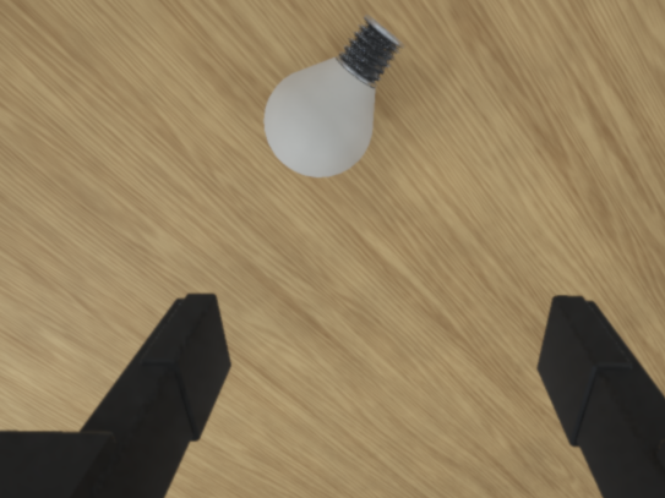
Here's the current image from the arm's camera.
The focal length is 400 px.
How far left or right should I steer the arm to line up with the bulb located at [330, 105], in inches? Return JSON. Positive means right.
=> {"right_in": -1.0}
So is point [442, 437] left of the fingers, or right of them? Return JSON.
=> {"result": "right"}
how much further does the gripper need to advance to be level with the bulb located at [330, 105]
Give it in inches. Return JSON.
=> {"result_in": 4.6}
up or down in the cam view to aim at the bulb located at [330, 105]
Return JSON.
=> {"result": "up"}
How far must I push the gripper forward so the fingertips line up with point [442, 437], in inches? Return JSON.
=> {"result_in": 7.0}
